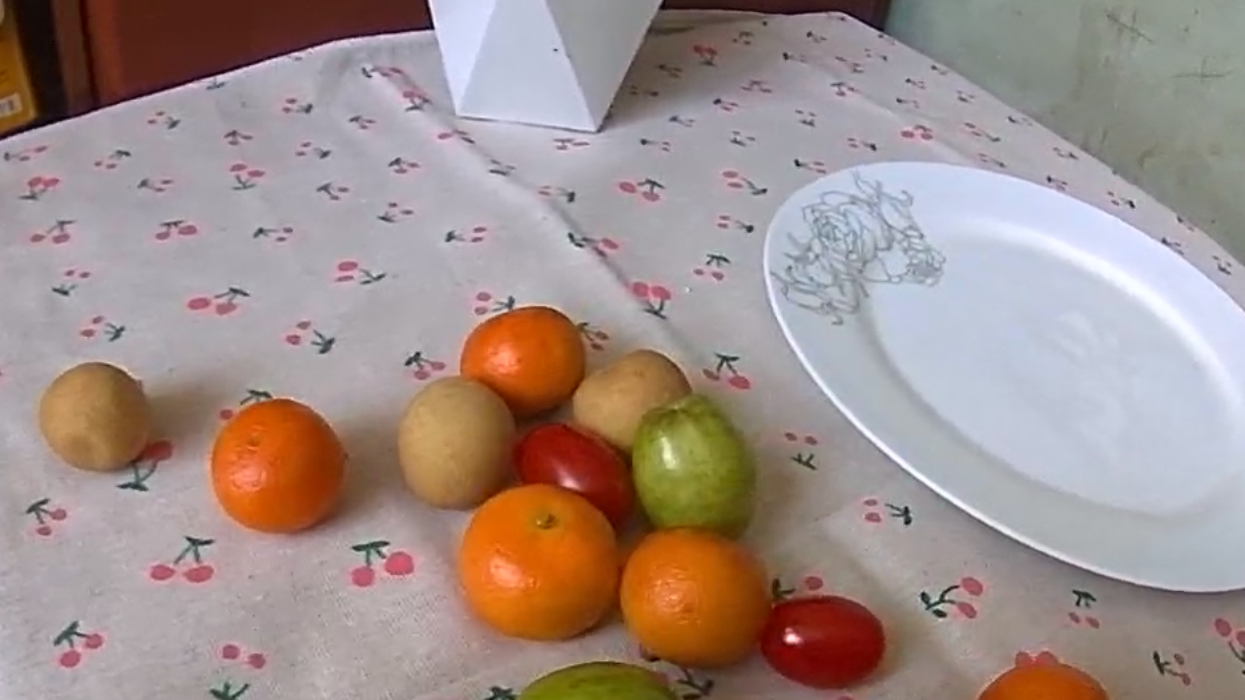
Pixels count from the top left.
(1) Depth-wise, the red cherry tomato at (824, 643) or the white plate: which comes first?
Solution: red cherry tomato
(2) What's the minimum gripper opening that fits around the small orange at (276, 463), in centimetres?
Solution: 3.0
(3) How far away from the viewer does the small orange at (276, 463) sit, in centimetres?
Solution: 20.7
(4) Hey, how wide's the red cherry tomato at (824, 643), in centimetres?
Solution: 1.9
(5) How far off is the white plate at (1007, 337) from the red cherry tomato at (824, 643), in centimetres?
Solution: 15.7
